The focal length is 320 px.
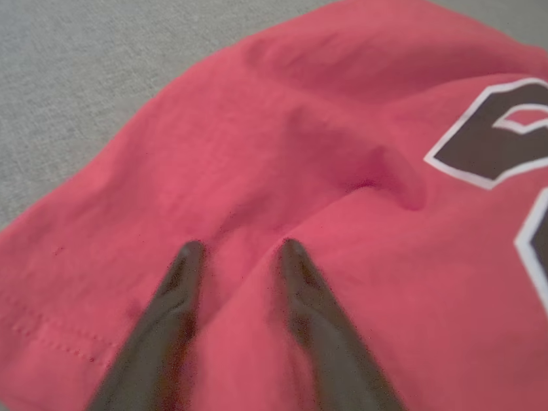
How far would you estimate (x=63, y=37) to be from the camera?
14.7 cm

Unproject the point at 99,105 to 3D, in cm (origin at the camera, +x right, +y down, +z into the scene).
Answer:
(-7.2, -4.2, 12.7)

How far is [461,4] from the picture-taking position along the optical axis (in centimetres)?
30.4

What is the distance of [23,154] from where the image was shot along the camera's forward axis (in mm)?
105

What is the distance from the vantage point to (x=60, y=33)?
0.148 metres

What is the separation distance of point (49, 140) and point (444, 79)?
15.5cm

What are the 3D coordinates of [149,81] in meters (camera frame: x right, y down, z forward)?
(-0.056, -0.056, 0.142)

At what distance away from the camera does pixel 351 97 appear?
0.428ft

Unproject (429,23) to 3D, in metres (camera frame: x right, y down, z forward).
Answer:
(0.064, -0.076, 0.141)

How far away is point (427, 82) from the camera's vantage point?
135 millimetres

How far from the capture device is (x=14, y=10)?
0.153 meters

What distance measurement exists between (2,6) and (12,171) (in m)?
0.120

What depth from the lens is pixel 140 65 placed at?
0.482 feet

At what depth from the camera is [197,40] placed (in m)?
0.168
